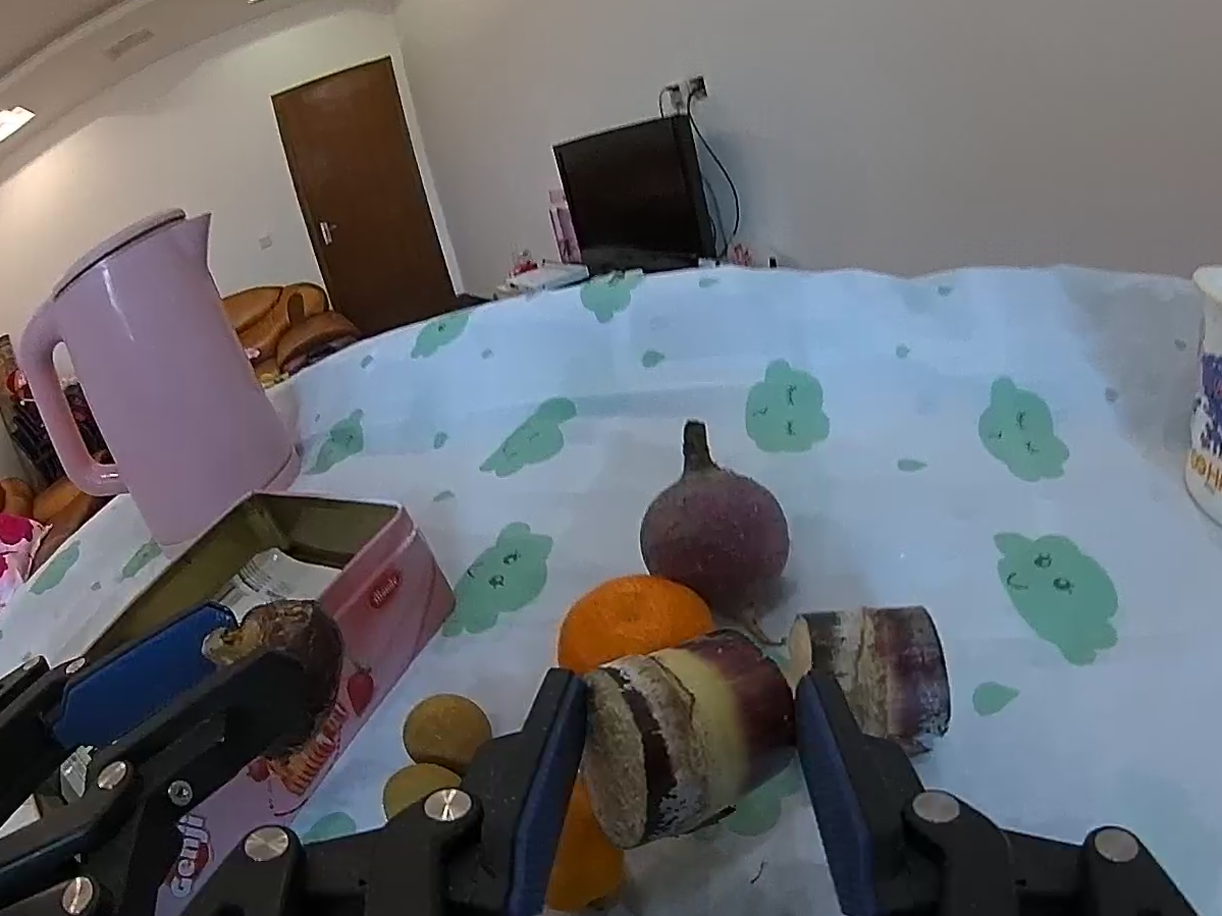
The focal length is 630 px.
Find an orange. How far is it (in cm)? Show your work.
Pixel: (630, 615)
Endpoints: (558, 637), (699, 596)
Size in pixels = sqrt((699 - 558)^2 + (637 - 596)^2) = 147 px
True size ≈ 4.3 cm
Distance from the camera = focal length * true size / size in pixels = 630 * 4.3 / 147 = 18.4 cm
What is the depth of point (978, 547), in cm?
21.5
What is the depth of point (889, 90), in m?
1.065
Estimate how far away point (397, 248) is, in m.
3.679
